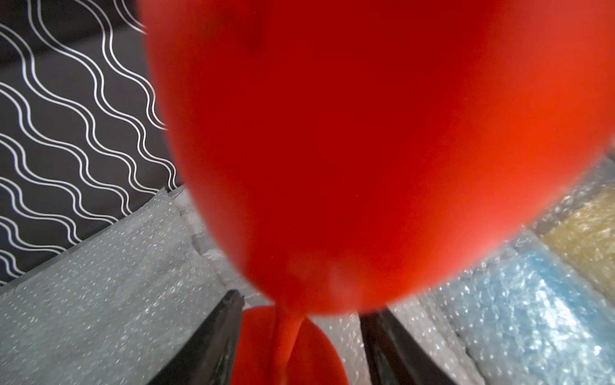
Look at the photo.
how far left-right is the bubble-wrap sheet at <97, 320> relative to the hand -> 9.8 inches left
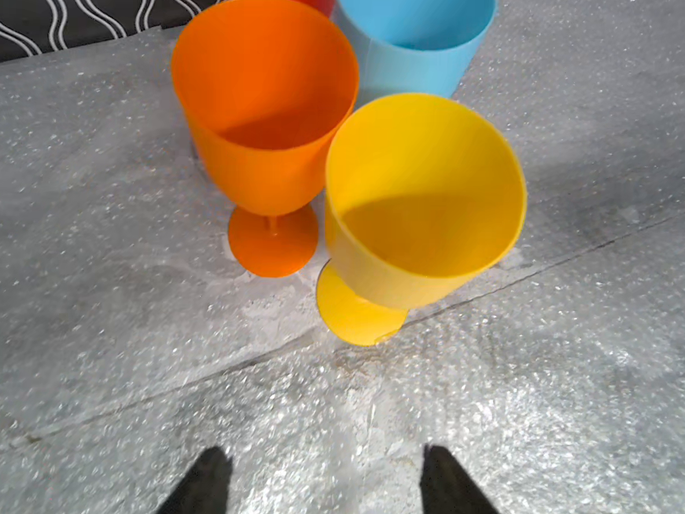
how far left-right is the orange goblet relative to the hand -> 1.4 inches left
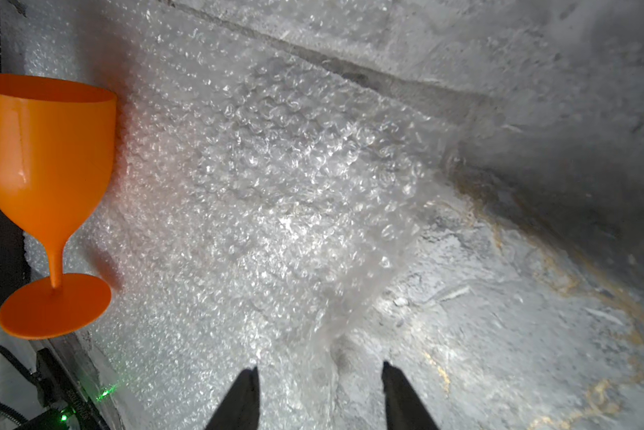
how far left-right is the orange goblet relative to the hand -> 7.0 inches left
